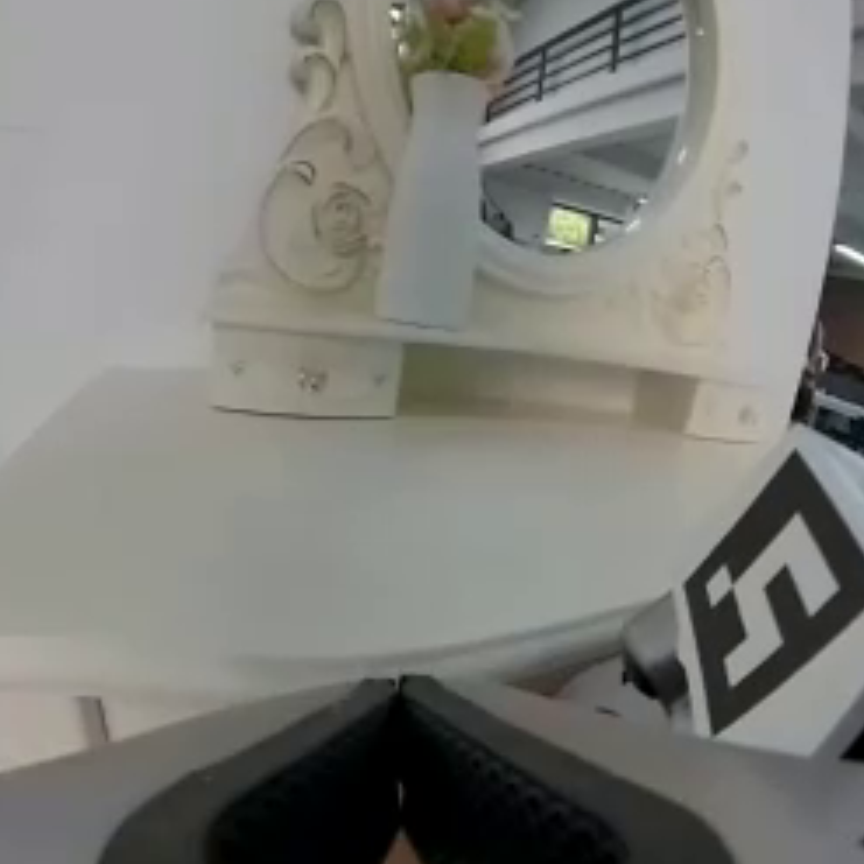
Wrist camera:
Operator: How wide is the white vase, for grasping purposes? Round it.
Robot: approximately 8 cm
Operator: What's the camera's distance to the white vase? Round it.
Robot: approximately 47 cm
